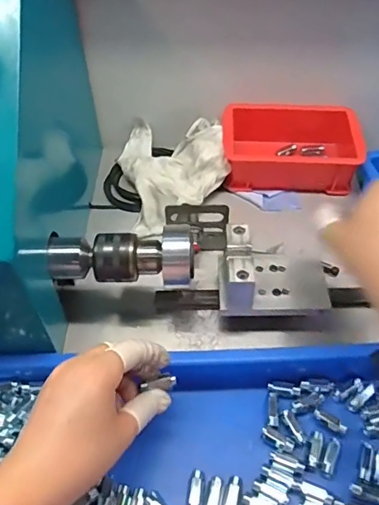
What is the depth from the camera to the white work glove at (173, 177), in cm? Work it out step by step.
Edge pixels: (140, 119), (140, 236)
True span parallel to the image plane ≈ 13.1 cm
Span in the image = 236 − 119 = 117 px
Focal length ≈ 490 px
Distance from the camera = focal length × true span / span in the image = 490 × 13.1 / 117 = 54.9 cm
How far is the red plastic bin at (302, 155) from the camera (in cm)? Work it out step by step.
Edge pixels: (223, 145), (366, 150)
True span parallel to the image plane ≈ 16.2 cm
Span in the image = √((366 − 223)² + (150 − 145)²) = 143 px
Distance from the camera = focal length × true span / span in the image = 490 × 16.2 / 143 = 55.5 cm
